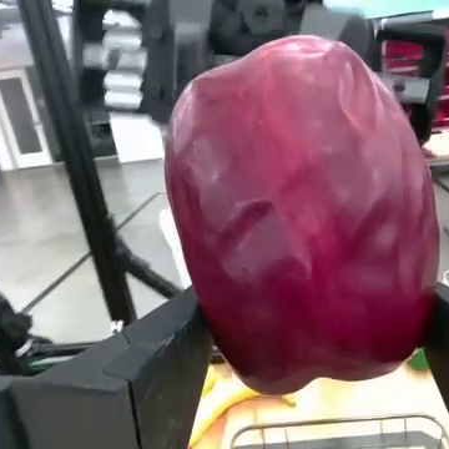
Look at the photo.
the fruit @ (301, 182), width
Give it in cm.
Answer:
about 5.8 centimeters
What's the depth of the fruit @ (301, 182) in this frame in cm?
Answer:
about 8.1 centimeters
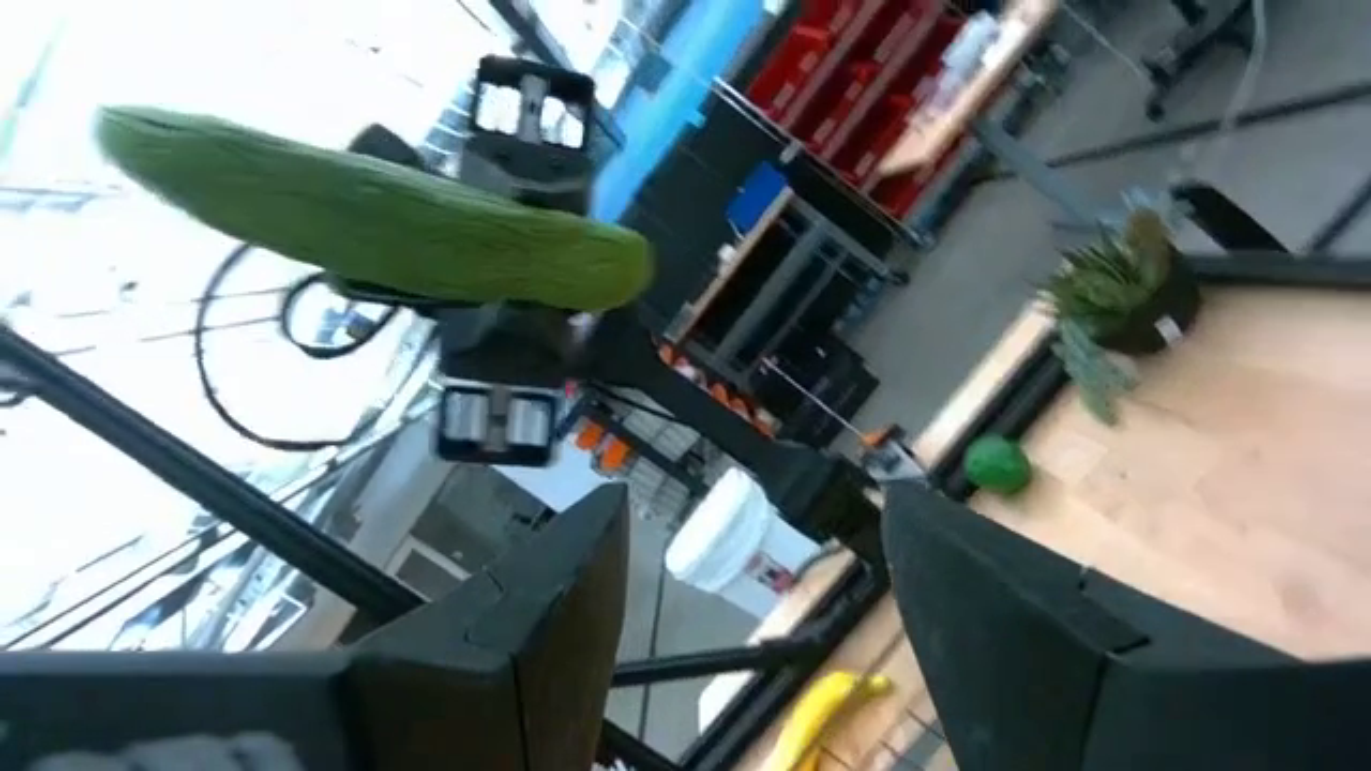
the cucumber @ (393, 225), width
Give it in cm.
Answer:
about 3.7 centimeters
What's the depth of the cucumber @ (393, 225) in this frame in cm?
Answer:
about 20.9 centimeters
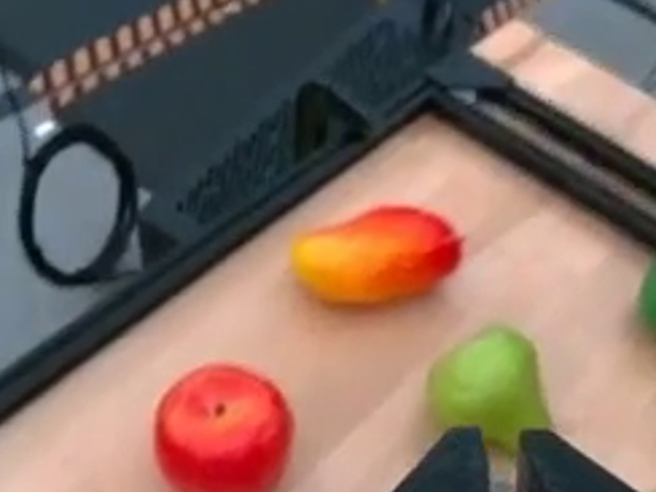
the light green fruit @ (482, 385), width
Give it in cm.
Answer:
about 7.0 centimeters
What's the depth of the light green fruit @ (482, 385) in this frame in cm?
Answer:
about 52.8 centimeters
